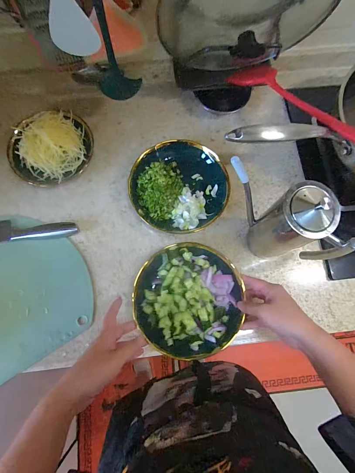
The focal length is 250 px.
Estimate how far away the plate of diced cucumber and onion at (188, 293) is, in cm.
45.0
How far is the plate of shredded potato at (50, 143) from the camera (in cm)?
50.7
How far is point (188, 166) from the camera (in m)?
0.479
